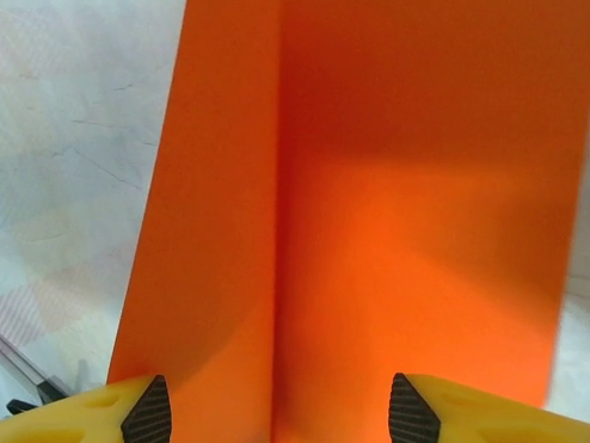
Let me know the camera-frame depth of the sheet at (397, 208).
roughly 11.9 cm
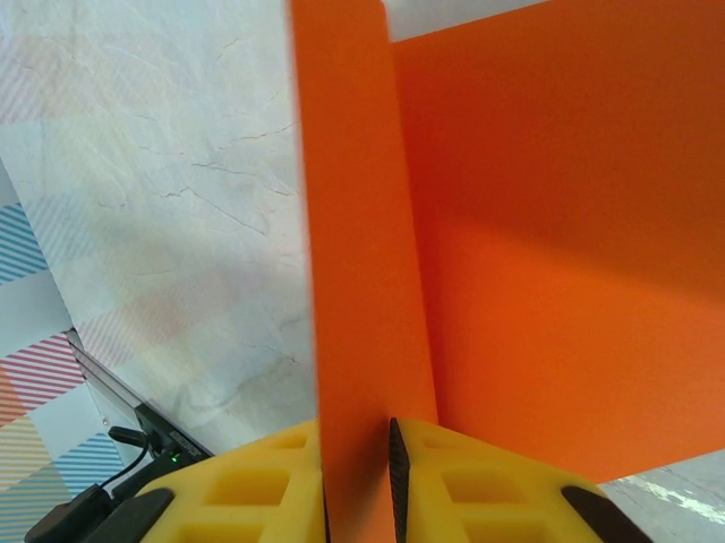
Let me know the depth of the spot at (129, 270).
roughly 33.2 cm
